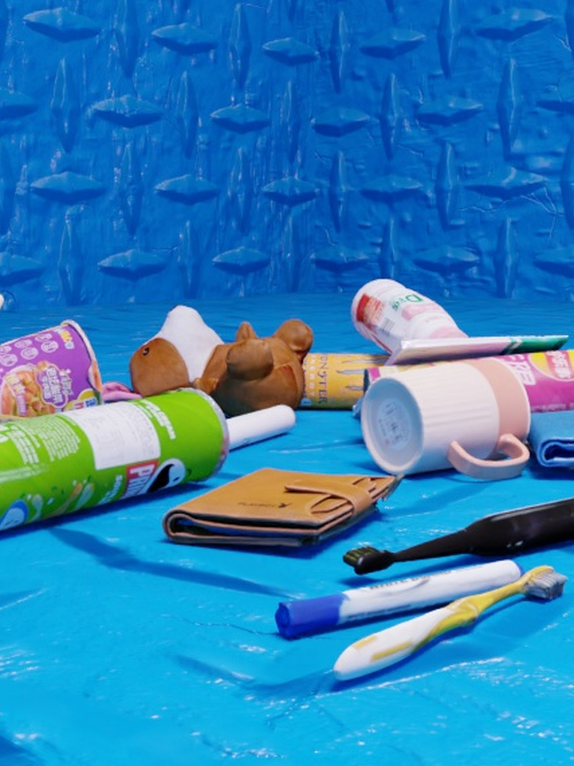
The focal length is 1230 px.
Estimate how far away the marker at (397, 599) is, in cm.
60.6
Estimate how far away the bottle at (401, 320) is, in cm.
123.5
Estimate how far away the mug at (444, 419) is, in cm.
95.2
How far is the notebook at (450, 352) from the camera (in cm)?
115.0
